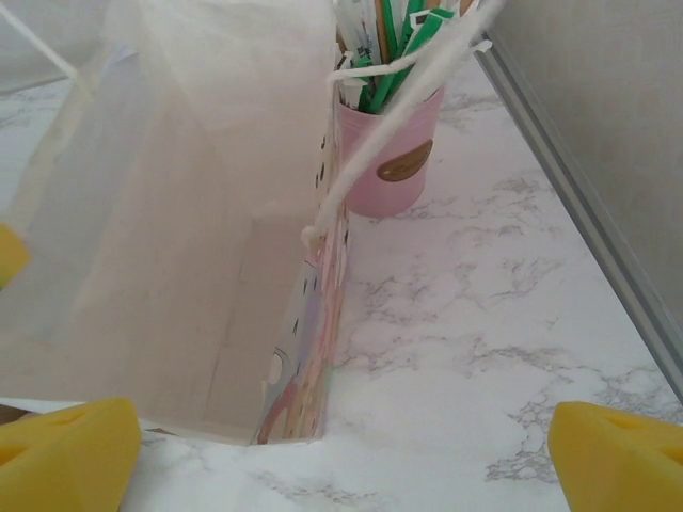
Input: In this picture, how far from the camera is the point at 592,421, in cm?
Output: The depth is 8 cm.
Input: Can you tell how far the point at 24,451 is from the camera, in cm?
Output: Roughly 7 cm.
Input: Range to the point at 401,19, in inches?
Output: Roughly 13 in from the viewpoint.
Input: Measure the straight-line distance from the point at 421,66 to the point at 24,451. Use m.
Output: 0.29 m
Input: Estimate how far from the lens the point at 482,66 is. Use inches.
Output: The point at 482,66 sits about 21 in away.
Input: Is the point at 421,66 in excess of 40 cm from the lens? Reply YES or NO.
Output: NO.
